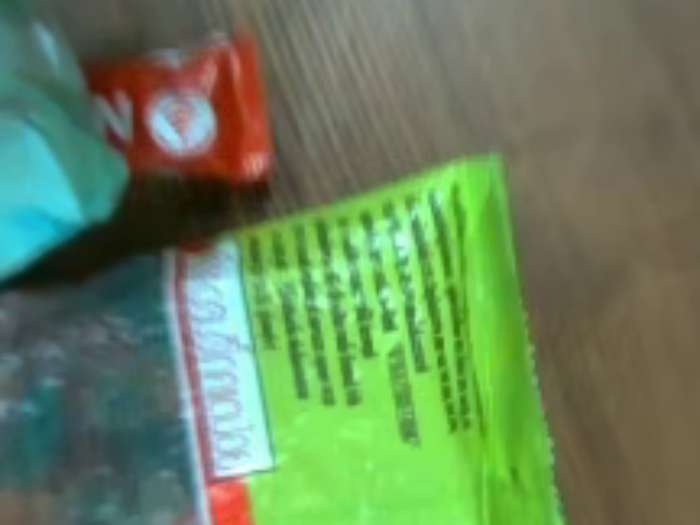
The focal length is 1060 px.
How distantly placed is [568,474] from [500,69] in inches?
3.87

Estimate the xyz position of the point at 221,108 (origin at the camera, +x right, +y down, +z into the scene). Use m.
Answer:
(-0.030, -0.036, 0.241)

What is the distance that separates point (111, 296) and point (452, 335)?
7.2 cm

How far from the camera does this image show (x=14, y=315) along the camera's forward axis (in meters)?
0.22

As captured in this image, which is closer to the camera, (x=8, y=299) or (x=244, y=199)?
(x=8, y=299)

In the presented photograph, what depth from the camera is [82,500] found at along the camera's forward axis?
0.22 metres

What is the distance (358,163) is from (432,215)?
0.131 feet

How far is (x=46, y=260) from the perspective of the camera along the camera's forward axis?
0.800 ft

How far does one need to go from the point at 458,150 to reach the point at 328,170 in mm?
32

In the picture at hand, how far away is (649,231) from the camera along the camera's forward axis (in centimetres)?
25.7

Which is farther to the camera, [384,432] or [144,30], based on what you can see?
[144,30]

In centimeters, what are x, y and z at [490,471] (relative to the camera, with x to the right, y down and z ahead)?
(2.8, 4.1, 21.5)

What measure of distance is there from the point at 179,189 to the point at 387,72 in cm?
5.9

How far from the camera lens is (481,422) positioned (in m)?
0.21

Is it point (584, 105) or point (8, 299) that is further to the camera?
point (584, 105)

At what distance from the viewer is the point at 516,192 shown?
0.26m

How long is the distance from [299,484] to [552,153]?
10.2 centimetres

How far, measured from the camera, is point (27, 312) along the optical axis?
0.736 feet

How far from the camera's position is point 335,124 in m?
0.26

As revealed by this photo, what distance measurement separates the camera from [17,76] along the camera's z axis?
0.676 feet

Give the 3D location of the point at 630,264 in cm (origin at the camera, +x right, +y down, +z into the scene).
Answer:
(6.7, 0.0, 25.6)
